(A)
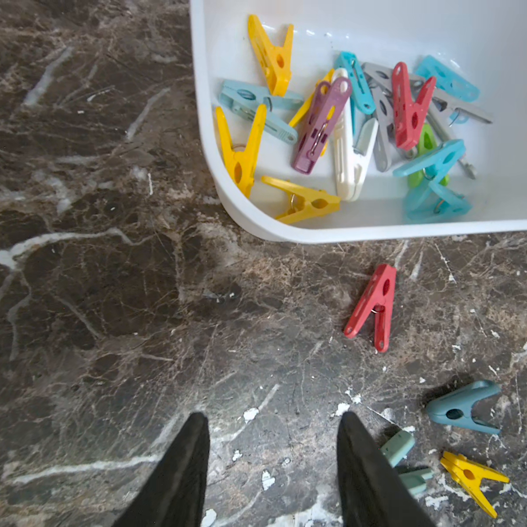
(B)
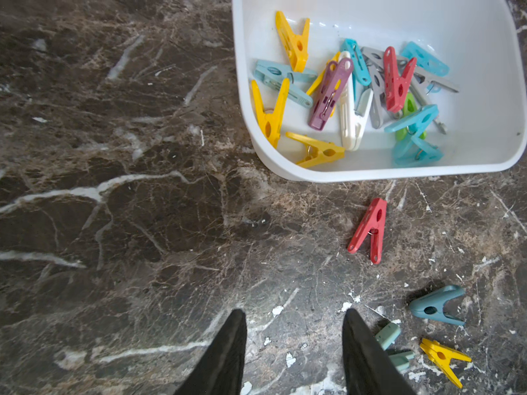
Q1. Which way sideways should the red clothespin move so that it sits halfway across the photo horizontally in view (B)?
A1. left

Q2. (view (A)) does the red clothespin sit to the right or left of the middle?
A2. right

